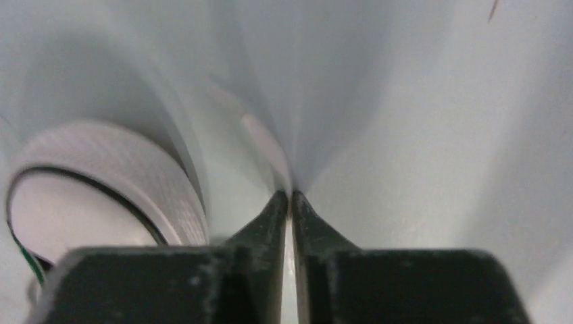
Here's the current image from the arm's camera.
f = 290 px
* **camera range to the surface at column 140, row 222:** 4.6 in
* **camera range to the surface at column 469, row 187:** 5.6 in
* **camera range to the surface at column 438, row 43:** 4.1 in
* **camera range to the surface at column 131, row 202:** 4.5 in
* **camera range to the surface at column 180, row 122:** 5.1 in
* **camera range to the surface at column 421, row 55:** 4.2 in
